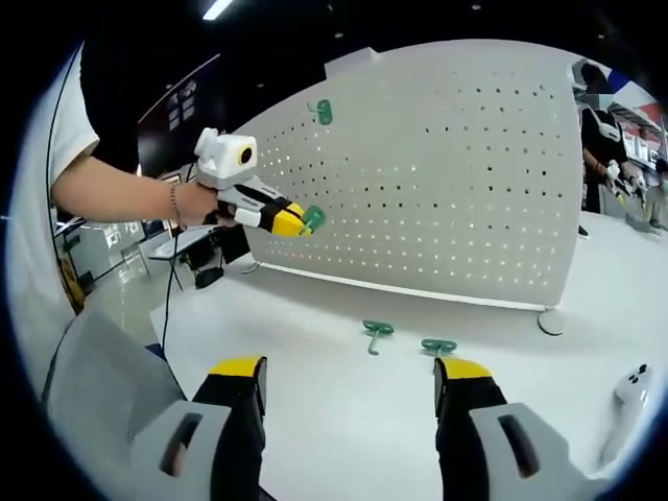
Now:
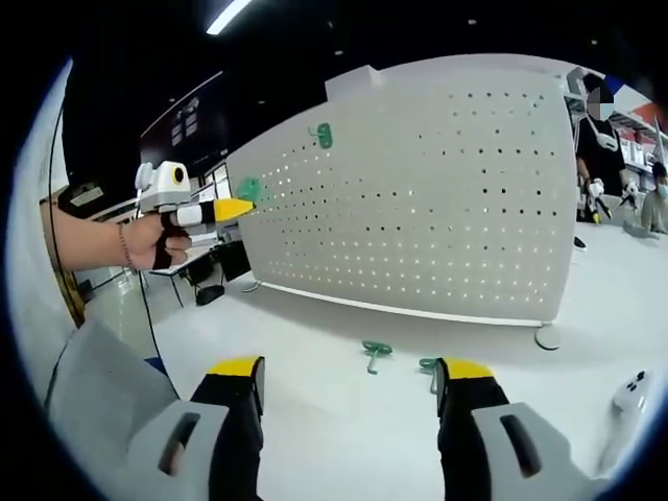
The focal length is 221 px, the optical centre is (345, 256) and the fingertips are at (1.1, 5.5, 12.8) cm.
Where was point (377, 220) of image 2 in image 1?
[378, 197]
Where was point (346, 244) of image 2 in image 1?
[346, 222]
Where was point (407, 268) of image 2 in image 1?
[409, 246]
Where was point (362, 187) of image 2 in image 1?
[363, 163]
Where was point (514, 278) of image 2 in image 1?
[518, 259]
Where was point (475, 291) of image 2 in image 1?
[478, 271]
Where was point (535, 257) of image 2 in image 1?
[540, 238]
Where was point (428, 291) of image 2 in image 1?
[430, 270]
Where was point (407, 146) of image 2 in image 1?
[409, 122]
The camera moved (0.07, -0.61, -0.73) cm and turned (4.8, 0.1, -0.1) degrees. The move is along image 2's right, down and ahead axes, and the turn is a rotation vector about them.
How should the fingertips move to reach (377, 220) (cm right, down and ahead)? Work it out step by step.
Same point in image 1: (378, 197)
Lens distortion: small
Corrected for the turn = (378, 197) rotated by (-4.8, -0.1, 0.1) degrees = (377, 217)
Parallax in y = 217 - 220 = -3 px, too small to triangulate
Estimated depth ≈ 33.6 cm
Right of the camera = (x - centre x) × depth / focal length = (377 - 345) × 33.6 / 221 = 4.9 cm
Down from the camera = (y - centre y) × depth / focal length = (220 - 256) × 33.6 / 221 = -5.5 cm
From the fingertips = (right, down, depth) - fingertips = (4.9, -5.5, 33.6) - (1.1, 5.5, 12.8) = (3.8, -11.0, 20.8) cm
Between the fingers? no
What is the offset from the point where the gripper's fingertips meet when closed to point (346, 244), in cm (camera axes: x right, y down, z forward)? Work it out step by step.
Same point in image 1: (346, 222)
Lens distortion: small
Corrected for the turn = (346, 222) rotated by (-4.8, -0.1, 0.1) degrees = (346, 241)
Parallax in y = 241 - 244 = -3 px, too small to triangulate
Estimated depth ≈ 38.5 cm
Right of the camera ≈ 0.0 cm
Down from the camera ≈ -2.0 cm
From the fingertips = (right, down, depth) - fingertips = (0.0, -2.0, 38.5) - (1.1, 5.5, 12.8) = (-1.1, -7.5, 25.7) cm
Between the fingers? no
